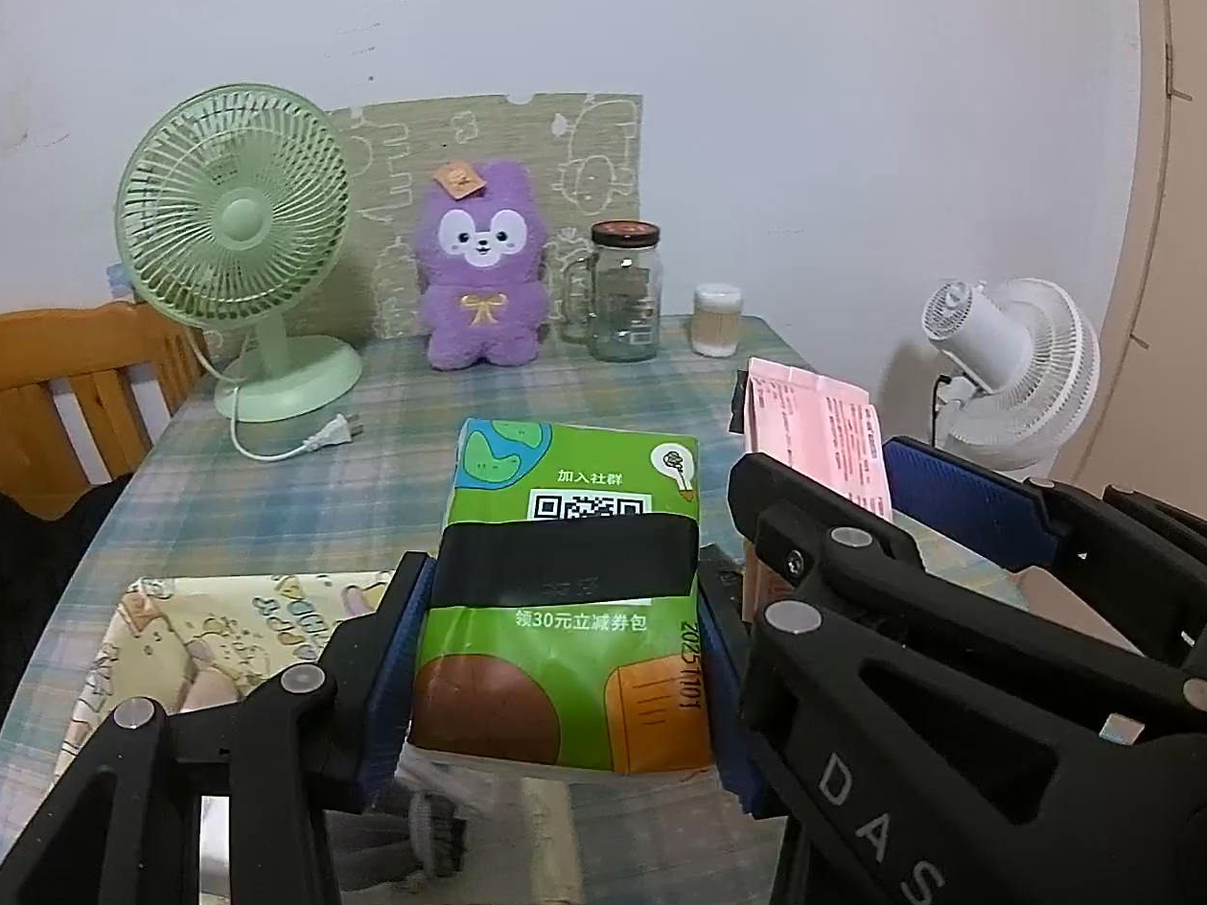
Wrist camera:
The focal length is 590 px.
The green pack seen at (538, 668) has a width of 2 inches.
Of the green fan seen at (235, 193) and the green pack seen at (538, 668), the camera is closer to the green pack.
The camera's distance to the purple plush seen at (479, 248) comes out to 23 inches.
